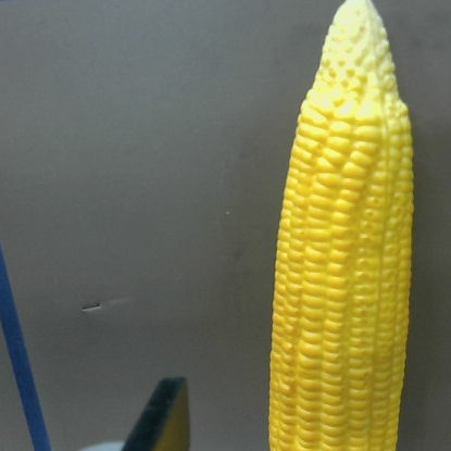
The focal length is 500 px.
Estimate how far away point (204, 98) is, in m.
0.196
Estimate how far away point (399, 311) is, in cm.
17.3
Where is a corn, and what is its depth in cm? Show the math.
Location: (345, 272)
Opposite edges: (280, 229), (412, 235)
Apparent size = sqrt((412 - 280)**2 + (235 - 229)**2) = 132 px
Real size ~ 4.5 cm
Distance = focal length * real size / apparent size = 500 * 4.5 / 132 = 17.0 cm
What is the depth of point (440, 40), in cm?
17.8
